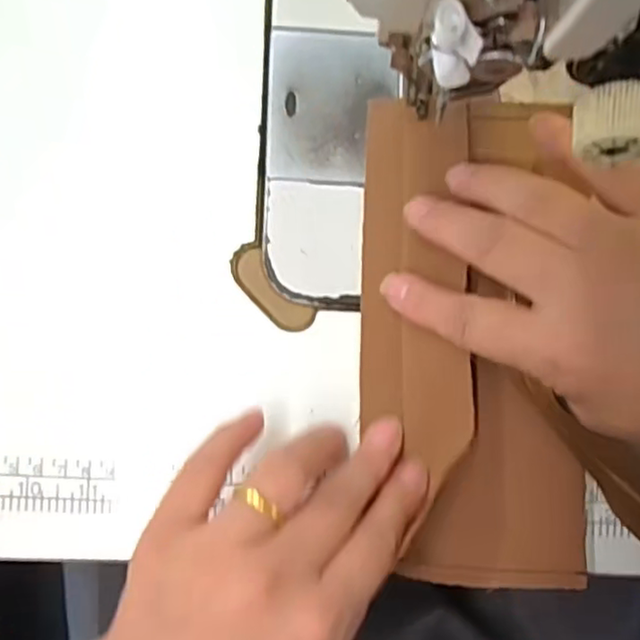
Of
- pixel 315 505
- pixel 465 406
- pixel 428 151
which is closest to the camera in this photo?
pixel 315 505

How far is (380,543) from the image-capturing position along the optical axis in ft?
0.72

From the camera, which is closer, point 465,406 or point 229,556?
point 229,556

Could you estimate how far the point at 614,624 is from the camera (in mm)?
411

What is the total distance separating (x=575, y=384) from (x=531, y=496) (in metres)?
0.07

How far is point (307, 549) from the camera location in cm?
20.5

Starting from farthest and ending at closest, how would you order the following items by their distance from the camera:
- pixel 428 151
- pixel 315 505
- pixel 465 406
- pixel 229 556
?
1. pixel 428 151
2. pixel 465 406
3. pixel 315 505
4. pixel 229 556

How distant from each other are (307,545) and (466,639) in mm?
245

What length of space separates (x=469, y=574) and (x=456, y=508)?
28 mm

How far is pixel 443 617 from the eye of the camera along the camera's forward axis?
0.39m

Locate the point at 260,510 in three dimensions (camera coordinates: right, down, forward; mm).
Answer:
(-20, 68, 211)

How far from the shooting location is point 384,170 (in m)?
0.29

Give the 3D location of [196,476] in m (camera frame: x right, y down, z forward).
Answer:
(-0.044, 0.058, 0.222)

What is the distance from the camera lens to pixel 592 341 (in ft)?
0.68

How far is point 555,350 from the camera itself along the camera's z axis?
210 mm

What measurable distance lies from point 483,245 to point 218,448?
0.405 ft

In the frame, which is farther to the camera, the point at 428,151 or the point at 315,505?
the point at 428,151

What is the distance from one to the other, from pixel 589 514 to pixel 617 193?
13.3cm

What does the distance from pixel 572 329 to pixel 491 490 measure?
87 millimetres

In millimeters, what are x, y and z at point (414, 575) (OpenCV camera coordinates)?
(39, 107, 242)

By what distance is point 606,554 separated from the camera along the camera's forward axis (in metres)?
0.25

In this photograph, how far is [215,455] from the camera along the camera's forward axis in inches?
8.98
